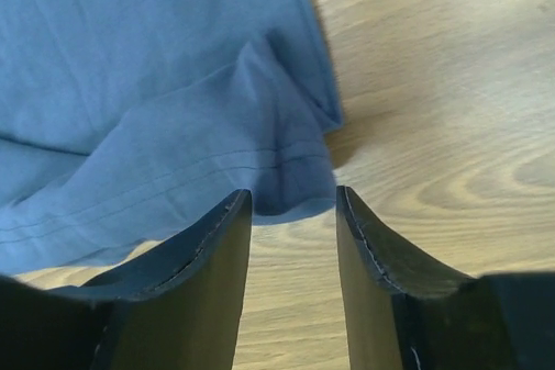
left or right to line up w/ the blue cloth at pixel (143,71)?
left
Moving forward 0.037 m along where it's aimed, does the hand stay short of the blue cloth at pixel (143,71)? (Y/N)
Y
